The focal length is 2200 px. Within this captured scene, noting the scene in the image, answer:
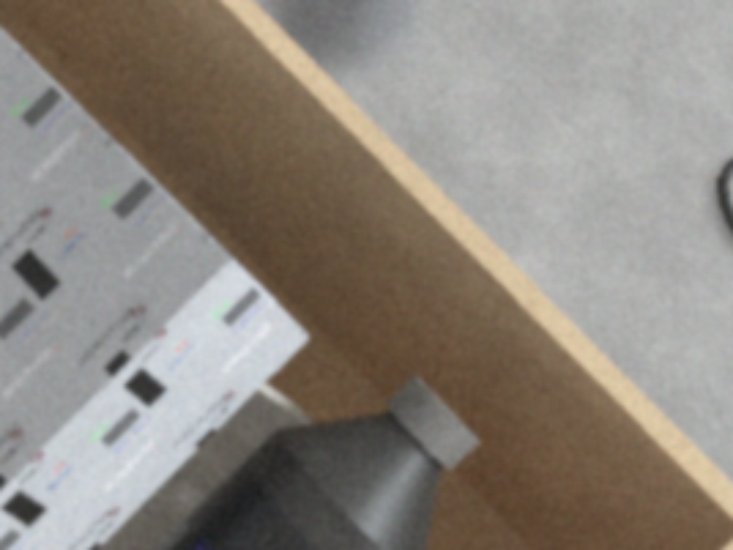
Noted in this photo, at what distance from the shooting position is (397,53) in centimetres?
98.0

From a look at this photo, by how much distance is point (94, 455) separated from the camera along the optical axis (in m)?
0.644

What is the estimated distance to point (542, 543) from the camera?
2.946ft

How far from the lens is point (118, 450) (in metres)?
0.651

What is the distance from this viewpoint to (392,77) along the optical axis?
976 millimetres
